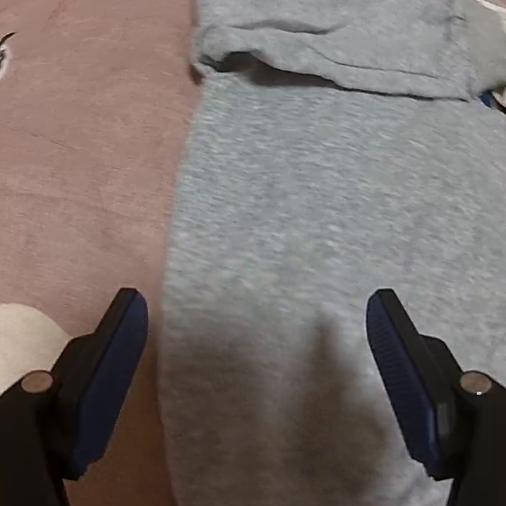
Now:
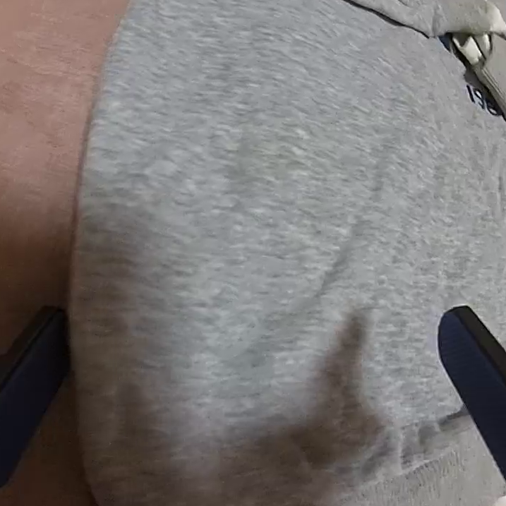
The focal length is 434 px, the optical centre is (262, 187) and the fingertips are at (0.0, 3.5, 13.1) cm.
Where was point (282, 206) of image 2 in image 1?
[320, 289]
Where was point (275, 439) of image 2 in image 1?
[317, 470]
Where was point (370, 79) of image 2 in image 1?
[402, 164]
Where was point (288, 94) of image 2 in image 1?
[322, 198]
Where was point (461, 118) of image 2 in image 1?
[505, 173]
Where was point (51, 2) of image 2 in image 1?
[124, 158]
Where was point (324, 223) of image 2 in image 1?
[357, 299]
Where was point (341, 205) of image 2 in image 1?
[373, 282]
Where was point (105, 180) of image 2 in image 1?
[180, 292]
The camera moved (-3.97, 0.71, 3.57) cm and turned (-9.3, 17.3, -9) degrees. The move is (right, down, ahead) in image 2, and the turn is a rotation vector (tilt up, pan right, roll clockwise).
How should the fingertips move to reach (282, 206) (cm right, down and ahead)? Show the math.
Match in image 1: (320, 289)
Lens distortion: small
With the camera's turn undone = (320, 289) rotated by (9.3, -17.3, 9) degrees = (177, 215)
Disparity in x = 177 - 282 = -105 px
Pixels from centre = 177 - 262 = -85 px
Depth = (focal length · move right - pixels from centre · move ahead) / disparity = (434 · (-3.97) - (-85) · 3.57) / (-105) = (-1722.98 - (-303.45)) / (-105) = -1419.53 / (-105) = 13.5 cm
Right of the camera = (x - centre x) · depth / focal length = (282 - 262) · 13.5 / 434 = 0.6 cm
Down from the camera = (y - centre y) · depth / focal length = (206 - 187) · 13.5 / 434 = 0.6 cm
From the fingertips = (right, down, depth) - fingertips = (0.6, 0.6, 13.5) - (0.0, 3.5, 13.1) = (0.6, -2.9, 0.4) cm
Between the fingers? no
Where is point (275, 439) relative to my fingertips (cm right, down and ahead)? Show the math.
Match in image 1: (317, 470)
Lens distortion: significant, but it mostly cancels in the depth
With the camera's turn undone = (317, 470) rotated by (9.3, -17.3, 9) degrees = (149, 378)
Disparity in x = 149 - 275 = -126 px
Pixels from centre = 149 - 262 = -113 px
Depth = (focal length · move right - pixels from centre · move ahead) / disparity = (434 · (-3.97) - (-113) · 3.57) / (-126) = (-1722.98 - (-403.41)) / (-126) = -1319.57 / (-126) = 10.5 cm
Right of the camera ≈ 0.3 cm
Down from the camera ≈ 6.9 cm
From the fingertips = (right, down, depth) - fingertips = (0.3, 6.9, 10.5) - (0.0, 3.5, 13.1) = (0.3, 3.4, -2.6) cm
Between the fingers? no
